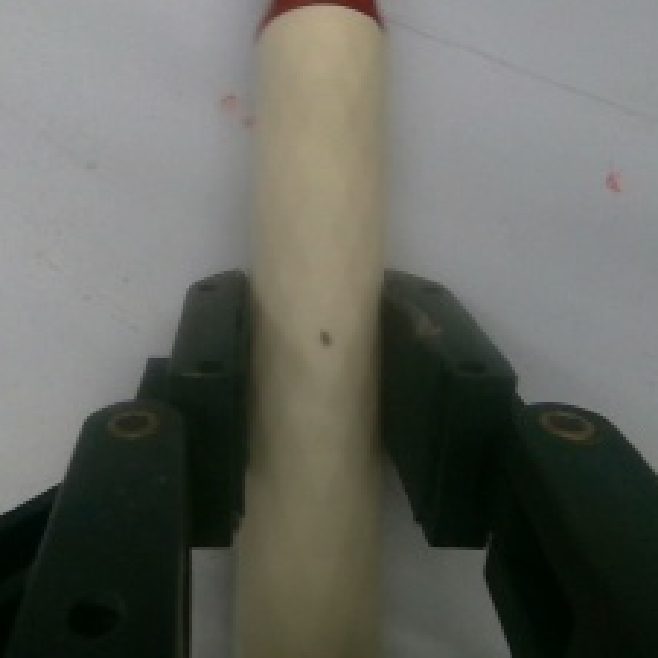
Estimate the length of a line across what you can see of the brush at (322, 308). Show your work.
True size ≈ 1.8 cm
Edges: (255, 307), (378, 309)
Size in pixels = √((378 − 255)² + (309 − 307)²) = 123 px
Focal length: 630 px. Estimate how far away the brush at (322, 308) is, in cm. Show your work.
Depth = focal length × true size ÷ size in pixels = 630 × 1.8 ÷ 123 = 9.2 cm
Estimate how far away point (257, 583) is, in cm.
8.3
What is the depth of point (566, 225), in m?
0.120
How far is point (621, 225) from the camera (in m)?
0.120
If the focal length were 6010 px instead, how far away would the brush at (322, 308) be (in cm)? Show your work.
Depth = focal length × true size ÷ size in pixels = 6010 × 1.8 ÷ 123 = 88.0 cm
